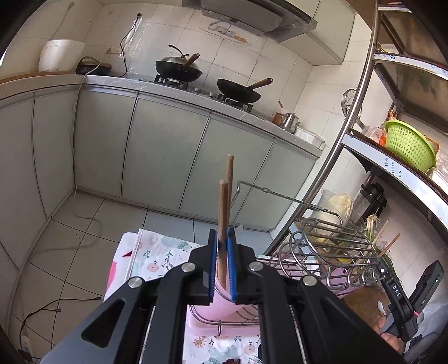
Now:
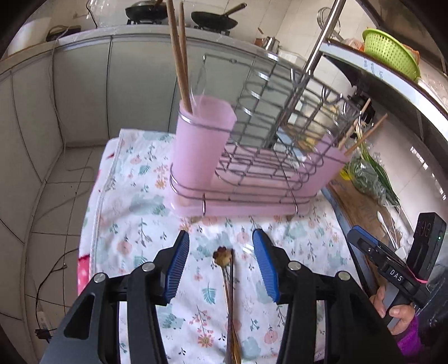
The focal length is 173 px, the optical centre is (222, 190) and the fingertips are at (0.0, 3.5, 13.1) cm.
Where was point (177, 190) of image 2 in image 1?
[197, 317]
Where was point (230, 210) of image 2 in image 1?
[241, 331]
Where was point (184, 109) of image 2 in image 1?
[219, 284]
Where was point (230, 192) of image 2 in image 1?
[243, 322]
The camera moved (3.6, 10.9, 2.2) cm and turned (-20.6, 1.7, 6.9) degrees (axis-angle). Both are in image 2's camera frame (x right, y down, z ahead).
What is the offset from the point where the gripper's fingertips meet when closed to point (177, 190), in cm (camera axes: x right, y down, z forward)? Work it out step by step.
Match in image 1: (197, 317)
Lens distortion: too large to triangulate
Depth ≈ 23.7 cm
Right of the camera ≈ -6.3 cm
Down from the camera ≈ -0.1 cm
From the fingertips = (right, down, depth) - fingertips = (-6.3, -0.1, 23.7) - (0.0, 3.5, 13.1) = (-6.3, -3.6, 10.6) cm
Between the fingers? no
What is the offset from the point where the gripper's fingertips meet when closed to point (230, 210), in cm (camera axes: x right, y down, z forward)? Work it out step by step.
Match in image 1: (241, 331)
Lens distortion: too large to triangulate
Depth ≈ 26.1 cm
Right of the camera = (x - centre x) · depth / focal length = (230 - 222) · 26.1 / 173 = 1.2 cm
Down from the camera = (y - centre y) · depth / focal length = (210 - 190) · 26.1 / 173 = 3.0 cm
From the fingertips = (right, down, depth) - fingertips = (1.2, 3.0, 26.1) - (0.0, 3.5, 13.1) = (1.2, -0.5, 13.0) cm
Between the fingers? no
